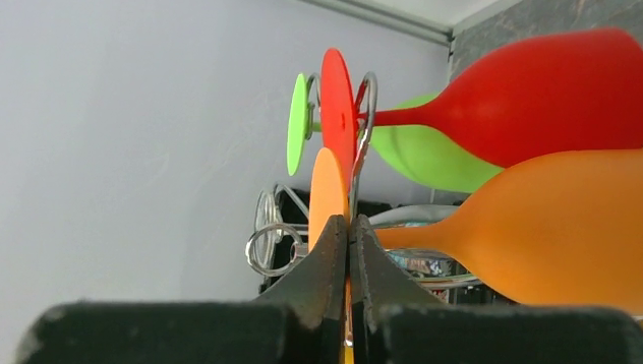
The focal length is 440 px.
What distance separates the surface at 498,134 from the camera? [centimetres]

about 22.1 centimetres

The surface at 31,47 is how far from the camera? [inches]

about 25.9 inches

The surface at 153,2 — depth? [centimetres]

about 70.2 centimetres

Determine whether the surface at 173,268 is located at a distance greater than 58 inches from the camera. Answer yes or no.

no

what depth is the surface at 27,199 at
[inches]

about 26.1 inches

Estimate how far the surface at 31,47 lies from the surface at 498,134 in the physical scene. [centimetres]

about 69.0 centimetres

